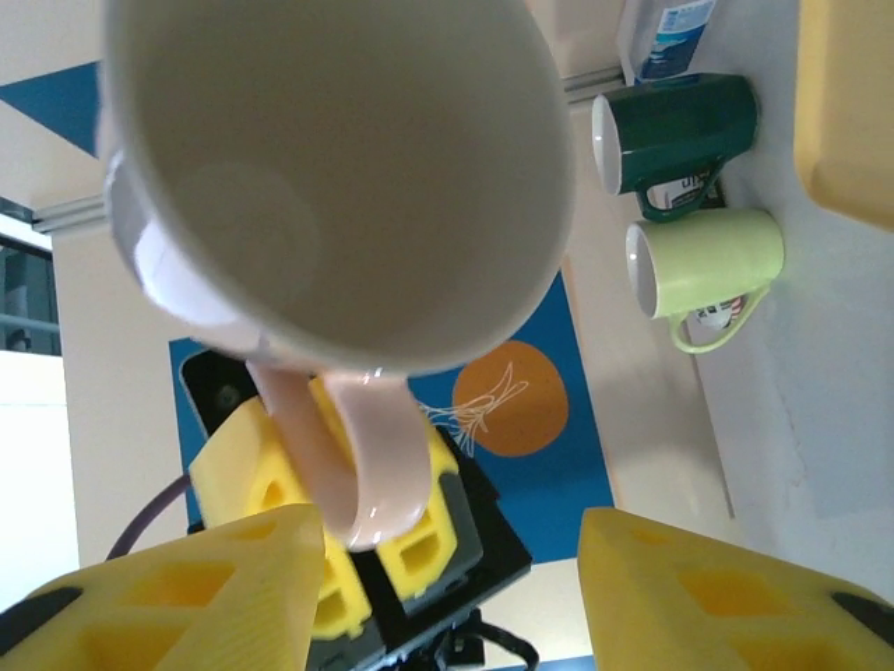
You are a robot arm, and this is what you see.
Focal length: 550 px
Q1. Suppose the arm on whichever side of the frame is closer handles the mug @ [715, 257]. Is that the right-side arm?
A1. yes

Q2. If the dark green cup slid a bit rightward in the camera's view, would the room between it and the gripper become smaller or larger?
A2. larger

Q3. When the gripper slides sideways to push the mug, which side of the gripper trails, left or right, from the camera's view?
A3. left

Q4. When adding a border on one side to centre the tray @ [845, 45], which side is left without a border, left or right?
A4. left

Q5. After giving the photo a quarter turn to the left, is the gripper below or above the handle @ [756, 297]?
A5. below

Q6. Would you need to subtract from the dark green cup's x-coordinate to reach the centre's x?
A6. yes

